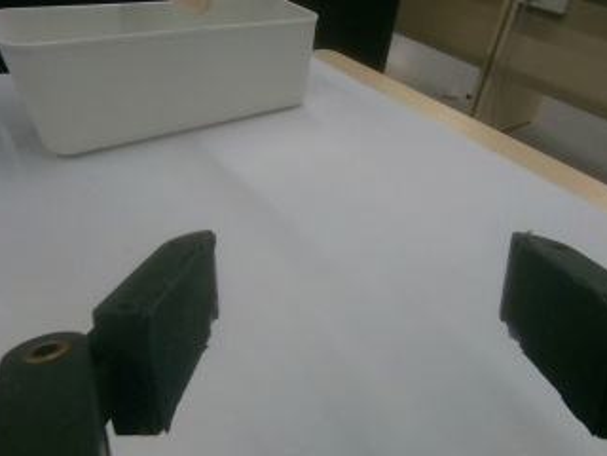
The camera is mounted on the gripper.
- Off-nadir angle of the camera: 50 degrees
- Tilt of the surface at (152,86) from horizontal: 90 degrees
